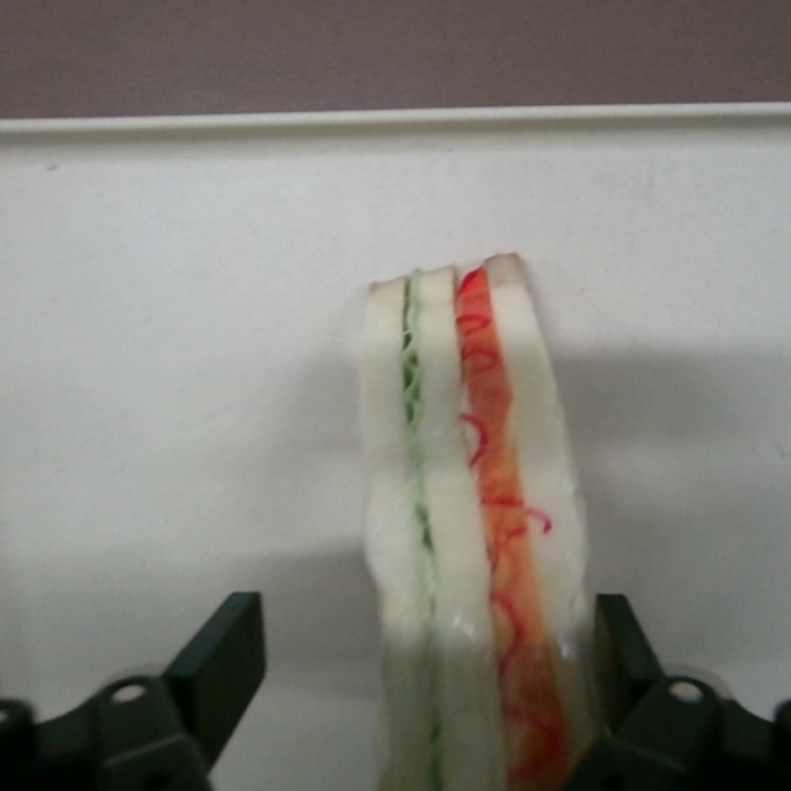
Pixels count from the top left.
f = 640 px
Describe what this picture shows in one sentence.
A wrapped sandwich with green and orange-red fillings stands on a white surface between two black gripper jaws.
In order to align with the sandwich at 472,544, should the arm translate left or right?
The sandwich at 472,544 is positioned to the gripper's right.
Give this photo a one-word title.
Sandwich
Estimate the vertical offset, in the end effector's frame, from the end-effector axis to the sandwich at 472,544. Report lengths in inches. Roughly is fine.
The vertical component of the sandwich at 472,544's offset from the gripper axis, in the wrist image, is 1 inch up.
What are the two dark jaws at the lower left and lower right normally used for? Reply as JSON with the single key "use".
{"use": "gripping and picking up objects"}
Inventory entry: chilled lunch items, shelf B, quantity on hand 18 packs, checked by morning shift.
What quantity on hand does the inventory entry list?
18 packs
